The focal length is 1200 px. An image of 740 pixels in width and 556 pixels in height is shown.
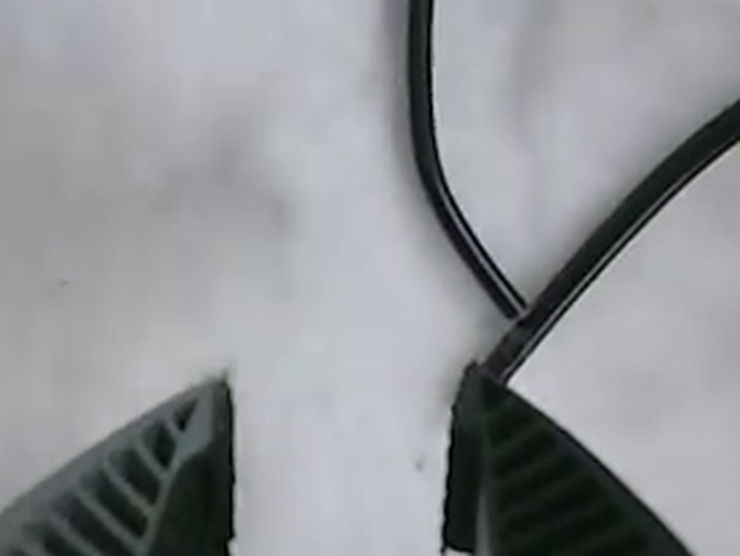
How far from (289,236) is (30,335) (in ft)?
0.127

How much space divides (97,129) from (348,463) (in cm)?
5.7

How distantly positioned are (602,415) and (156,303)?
0.202 feet

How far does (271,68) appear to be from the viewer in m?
0.157

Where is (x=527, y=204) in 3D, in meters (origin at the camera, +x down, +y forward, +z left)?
(-0.010, 0.159, -0.021)

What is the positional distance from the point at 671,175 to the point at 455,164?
27mm

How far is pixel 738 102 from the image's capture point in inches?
6.12

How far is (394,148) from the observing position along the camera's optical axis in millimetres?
158

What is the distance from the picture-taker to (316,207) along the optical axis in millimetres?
160

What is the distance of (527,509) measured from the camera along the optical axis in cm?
10.9

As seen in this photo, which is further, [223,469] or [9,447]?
[9,447]

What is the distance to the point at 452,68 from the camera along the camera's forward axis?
156 mm

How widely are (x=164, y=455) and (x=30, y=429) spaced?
0.057 meters

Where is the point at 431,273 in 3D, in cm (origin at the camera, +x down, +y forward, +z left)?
(-0.1, 16.1, -0.8)

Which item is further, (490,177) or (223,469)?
(490,177)

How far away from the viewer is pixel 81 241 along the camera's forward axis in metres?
0.162

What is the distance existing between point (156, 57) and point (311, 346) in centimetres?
4.4

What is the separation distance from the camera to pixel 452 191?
0.159 metres

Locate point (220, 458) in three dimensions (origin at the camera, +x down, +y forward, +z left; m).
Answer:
(0.018, 0.119, 0.015)

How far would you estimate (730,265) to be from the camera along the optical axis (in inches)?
6.27
